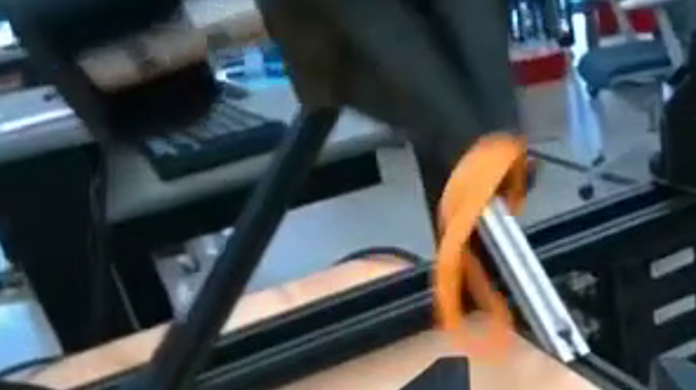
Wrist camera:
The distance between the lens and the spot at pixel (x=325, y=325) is 55.9 cm.
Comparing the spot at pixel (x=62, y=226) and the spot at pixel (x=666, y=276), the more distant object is the spot at pixel (x=62, y=226).
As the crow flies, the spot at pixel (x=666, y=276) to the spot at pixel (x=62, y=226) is 58.3 cm.
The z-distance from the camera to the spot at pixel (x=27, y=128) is 83.2 cm.
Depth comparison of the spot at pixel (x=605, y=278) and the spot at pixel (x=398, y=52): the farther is the spot at pixel (x=605, y=278).
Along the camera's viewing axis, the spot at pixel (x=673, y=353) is 59.4 cm out.
